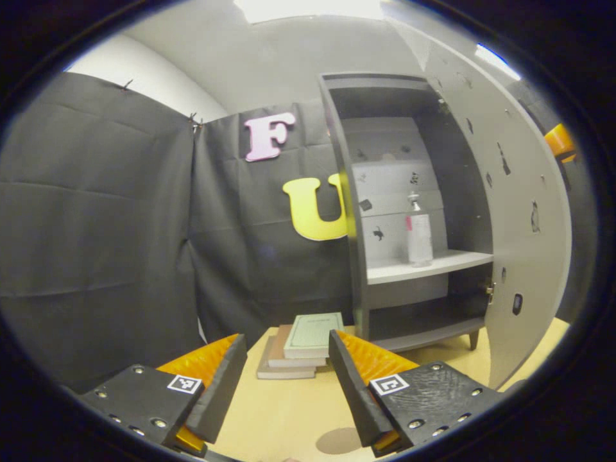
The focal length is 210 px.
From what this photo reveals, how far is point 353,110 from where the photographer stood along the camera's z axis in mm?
643

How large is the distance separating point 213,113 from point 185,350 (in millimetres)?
2652

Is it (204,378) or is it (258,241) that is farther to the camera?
(258,241)

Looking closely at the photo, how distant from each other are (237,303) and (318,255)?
489 mm

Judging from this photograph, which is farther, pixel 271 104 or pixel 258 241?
pixel 271 104

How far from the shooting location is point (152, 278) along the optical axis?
0.651 metres

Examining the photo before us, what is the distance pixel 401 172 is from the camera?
0.702 metres

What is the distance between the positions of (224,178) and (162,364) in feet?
3.565

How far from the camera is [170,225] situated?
81.3 cm

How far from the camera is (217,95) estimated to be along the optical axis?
1.935 m

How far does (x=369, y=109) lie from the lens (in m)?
0.631

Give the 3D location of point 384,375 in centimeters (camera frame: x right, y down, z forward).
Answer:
(4.2, 8.3, 7.6)

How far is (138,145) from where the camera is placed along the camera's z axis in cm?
63.3

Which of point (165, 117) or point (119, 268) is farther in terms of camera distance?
point (165, 117)

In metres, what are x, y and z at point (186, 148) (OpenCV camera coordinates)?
(-0.712, -0.569, 0.976)

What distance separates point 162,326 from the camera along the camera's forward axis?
614mm

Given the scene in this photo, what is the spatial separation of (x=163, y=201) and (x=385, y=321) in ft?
3.518
